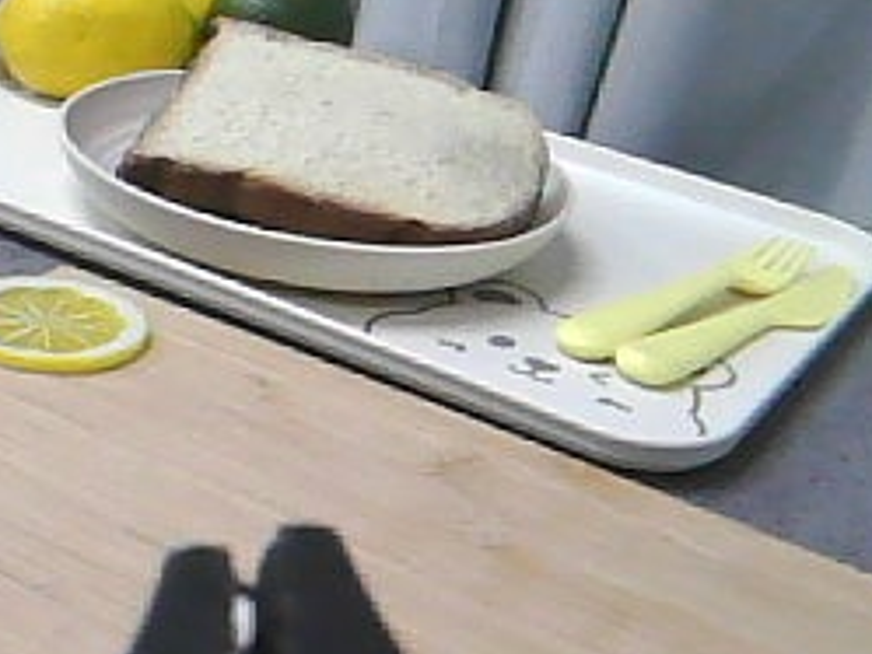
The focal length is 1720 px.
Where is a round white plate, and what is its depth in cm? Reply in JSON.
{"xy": [103, 117], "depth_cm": 68.0}
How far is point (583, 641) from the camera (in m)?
0.39
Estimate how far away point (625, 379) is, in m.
0.56
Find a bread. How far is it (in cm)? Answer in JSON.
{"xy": [299, 134], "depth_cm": 60.7}
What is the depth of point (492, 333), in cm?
58.0
